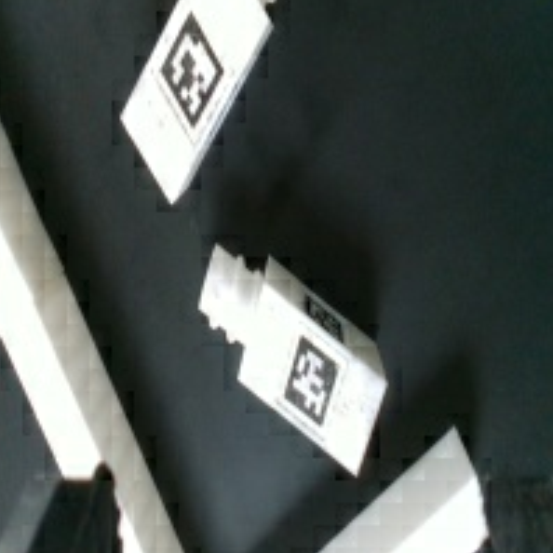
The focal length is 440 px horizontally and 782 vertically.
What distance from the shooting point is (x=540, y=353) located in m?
0.230

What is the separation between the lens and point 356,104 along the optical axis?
0.709 ft

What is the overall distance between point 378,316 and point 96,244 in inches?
5.89

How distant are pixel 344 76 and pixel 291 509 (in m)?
0.135

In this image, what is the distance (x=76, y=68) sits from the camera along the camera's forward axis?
22.0cm

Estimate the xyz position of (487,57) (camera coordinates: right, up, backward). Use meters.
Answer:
(0.100, 0.058, -0.210)

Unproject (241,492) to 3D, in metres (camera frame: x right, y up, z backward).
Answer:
(-0.020, -0.069, -0.248)

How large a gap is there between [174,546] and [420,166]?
6.85 inches

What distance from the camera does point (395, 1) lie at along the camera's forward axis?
209 mm

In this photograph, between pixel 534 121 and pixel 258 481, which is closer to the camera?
pixel 534 121

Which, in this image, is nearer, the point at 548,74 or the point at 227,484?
the point at 548,74

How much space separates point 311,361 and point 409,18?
0.102m

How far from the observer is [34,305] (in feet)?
0.687

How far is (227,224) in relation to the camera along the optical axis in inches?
8.96

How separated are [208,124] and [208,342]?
0.074 m

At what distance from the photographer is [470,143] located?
0.217m

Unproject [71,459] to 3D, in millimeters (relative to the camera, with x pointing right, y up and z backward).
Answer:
(-103, -52, -221)

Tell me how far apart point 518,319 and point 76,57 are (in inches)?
9.24

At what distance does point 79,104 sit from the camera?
222mm

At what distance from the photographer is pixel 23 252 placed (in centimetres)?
21.2
